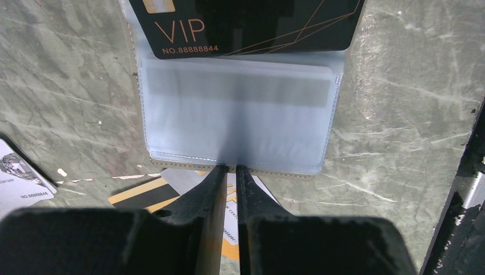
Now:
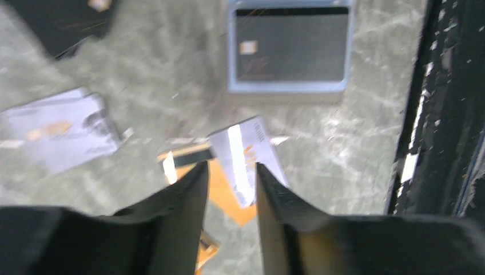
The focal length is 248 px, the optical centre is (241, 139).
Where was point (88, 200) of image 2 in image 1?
hidden
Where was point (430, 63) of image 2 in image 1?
out of view
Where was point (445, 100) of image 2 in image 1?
out of view
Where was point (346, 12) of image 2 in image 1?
out of view
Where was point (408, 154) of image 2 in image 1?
[480, 173]
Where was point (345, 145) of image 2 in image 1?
[369, 167]
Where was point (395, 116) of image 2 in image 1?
[461, 119]
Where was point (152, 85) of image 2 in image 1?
[63, 112]
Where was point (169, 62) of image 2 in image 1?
[70, 80]
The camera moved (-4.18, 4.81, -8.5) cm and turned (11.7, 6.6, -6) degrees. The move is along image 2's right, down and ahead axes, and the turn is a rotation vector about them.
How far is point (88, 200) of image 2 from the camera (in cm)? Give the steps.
In image 1: hidden, so can't triangulate
Estimated depth ≈ 26.5 cm
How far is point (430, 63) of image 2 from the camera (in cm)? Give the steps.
In image 1: out of view, so can't triangulate
Estimated depth ≈ 20.3 cm
